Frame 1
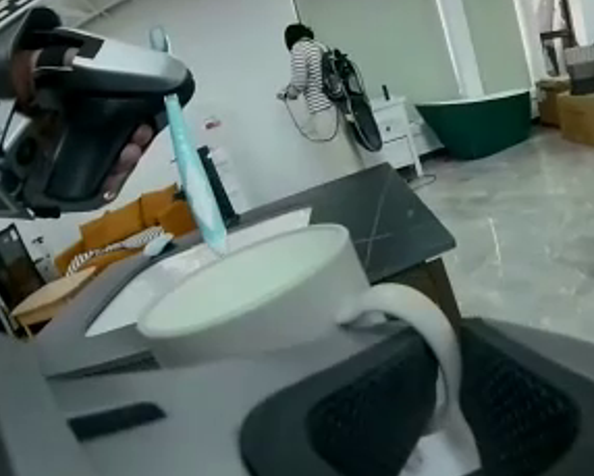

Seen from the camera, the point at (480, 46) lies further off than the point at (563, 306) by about 1.8m.
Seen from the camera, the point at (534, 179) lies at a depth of 1.8m.
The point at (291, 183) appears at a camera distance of 3.6m.
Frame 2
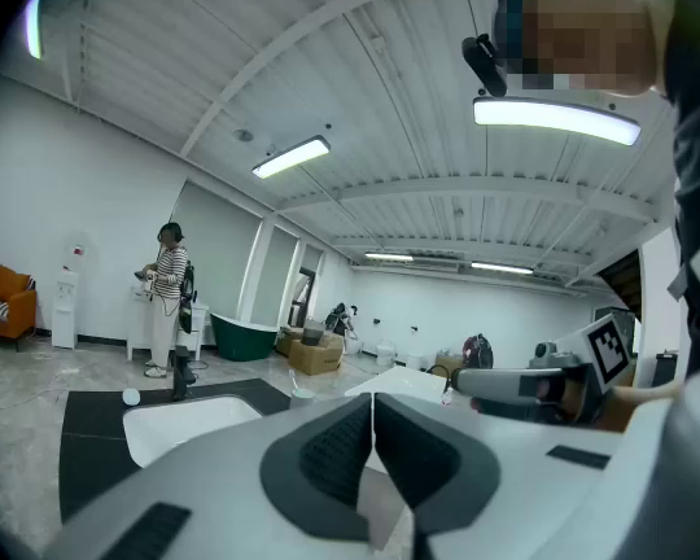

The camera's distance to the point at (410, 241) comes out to 3.9m.
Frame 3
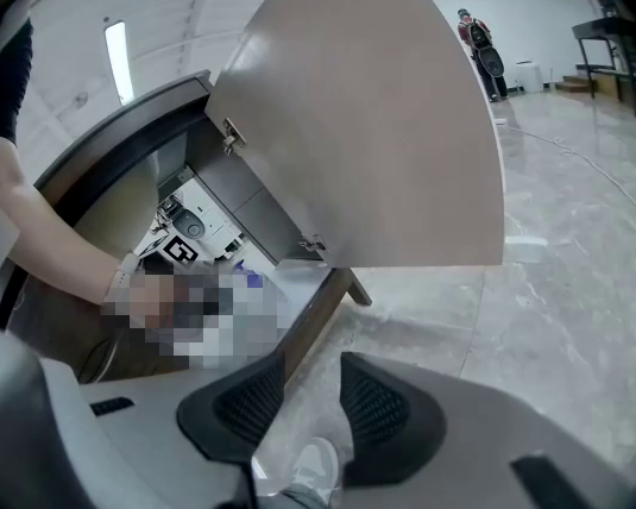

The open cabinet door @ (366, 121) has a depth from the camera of 0.2m.
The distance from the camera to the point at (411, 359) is 0.4m.
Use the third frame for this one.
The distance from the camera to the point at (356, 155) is 0.2m.
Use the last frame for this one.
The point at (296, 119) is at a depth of 0.2m.
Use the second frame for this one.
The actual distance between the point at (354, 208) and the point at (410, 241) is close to 1.4m.
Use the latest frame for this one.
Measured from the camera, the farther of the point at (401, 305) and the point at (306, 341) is the point at (401, 305).
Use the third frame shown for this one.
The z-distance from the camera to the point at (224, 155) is 0.4m.
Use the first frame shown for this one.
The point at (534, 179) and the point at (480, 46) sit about 2.0m from each other.
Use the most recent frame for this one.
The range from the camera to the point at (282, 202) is 0.4m.
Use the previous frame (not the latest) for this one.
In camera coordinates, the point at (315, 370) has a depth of 3.0m.
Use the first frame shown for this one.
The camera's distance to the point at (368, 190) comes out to 0.6m.
